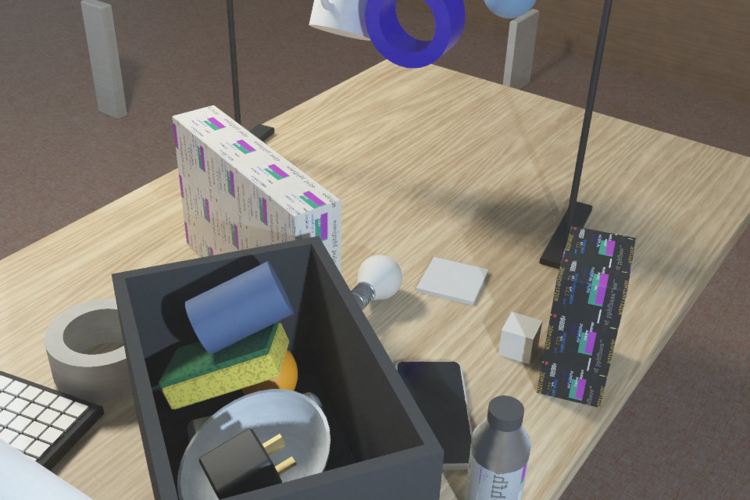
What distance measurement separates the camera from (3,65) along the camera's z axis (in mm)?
3606

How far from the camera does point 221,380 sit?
778 millimetres

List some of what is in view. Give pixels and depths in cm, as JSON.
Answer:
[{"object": "cylinder", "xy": [238, 308], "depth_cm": 77.0}]

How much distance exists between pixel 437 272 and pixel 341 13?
351 mm

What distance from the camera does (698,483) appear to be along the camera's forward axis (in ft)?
6.131

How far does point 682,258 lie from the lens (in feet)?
3.789

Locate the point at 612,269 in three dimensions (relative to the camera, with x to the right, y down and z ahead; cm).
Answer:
(23.3, 2.0, 86.3)

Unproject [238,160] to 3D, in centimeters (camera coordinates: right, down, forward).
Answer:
(-14.9, -9.8, 96.2)

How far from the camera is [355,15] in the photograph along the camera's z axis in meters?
1.127

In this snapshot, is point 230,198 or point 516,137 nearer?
point 230,198

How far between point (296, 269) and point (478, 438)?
0.813ft

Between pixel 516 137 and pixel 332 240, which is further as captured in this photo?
pixel 516 137

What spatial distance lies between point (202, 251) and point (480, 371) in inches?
15.26

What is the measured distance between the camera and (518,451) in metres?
0.742

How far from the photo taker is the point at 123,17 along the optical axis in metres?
4.097

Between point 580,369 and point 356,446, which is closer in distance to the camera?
point 356,446

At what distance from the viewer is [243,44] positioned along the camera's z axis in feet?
12.645

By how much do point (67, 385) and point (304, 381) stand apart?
243 millimetres
